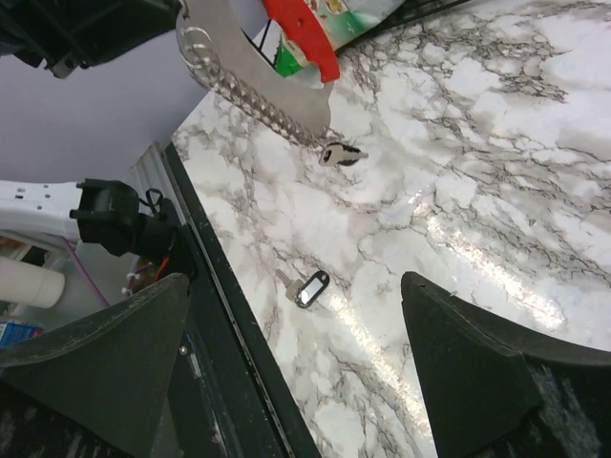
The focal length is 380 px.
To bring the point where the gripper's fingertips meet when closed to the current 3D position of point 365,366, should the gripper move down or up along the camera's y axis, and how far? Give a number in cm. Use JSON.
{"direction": "down", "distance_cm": 10.6}

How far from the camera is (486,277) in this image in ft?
1.033

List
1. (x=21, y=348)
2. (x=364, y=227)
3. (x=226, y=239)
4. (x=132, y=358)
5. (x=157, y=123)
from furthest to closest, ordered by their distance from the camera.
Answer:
(x=157, y=123) > (x=226, y=239) > (x=364, y=227) > (x=132, y=358) > (x=21, y=348)

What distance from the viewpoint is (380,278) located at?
37.1 centimetres

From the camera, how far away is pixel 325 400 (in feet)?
1.167

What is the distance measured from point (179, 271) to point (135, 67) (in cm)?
40.1

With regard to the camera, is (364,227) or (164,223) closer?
(364,227)

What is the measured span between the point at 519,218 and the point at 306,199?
23.9 cm

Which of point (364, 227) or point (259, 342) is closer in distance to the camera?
point (364, 227)

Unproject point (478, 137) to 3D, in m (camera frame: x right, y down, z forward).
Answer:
(0.168, -0.092, 0.367)

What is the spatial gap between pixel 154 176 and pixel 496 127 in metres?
0.610

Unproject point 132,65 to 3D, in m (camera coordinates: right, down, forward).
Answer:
(-0.319, -0.301, 0.674)

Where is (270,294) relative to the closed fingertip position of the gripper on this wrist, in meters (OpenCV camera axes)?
(-0.038, 0.055, 0.296)

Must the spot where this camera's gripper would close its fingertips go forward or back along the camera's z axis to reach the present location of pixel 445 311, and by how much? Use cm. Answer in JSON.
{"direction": "back", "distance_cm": 4.9}

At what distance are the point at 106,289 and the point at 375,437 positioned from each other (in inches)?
21.76

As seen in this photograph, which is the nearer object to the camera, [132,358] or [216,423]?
[132,358]

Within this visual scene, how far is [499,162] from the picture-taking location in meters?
0.345

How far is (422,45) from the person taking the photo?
0.456 m

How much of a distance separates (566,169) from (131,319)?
346 millimetres

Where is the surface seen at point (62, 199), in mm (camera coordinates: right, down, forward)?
(-312, -40, 472)

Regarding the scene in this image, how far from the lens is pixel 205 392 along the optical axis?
17.39 inches

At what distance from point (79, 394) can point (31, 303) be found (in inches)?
32.94

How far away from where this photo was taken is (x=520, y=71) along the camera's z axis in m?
0.368

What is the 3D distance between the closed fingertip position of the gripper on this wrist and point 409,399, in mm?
224

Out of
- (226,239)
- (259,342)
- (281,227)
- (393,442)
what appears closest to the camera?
(393,442)

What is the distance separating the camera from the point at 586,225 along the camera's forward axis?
0.287 m

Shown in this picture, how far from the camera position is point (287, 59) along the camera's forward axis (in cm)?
52.2
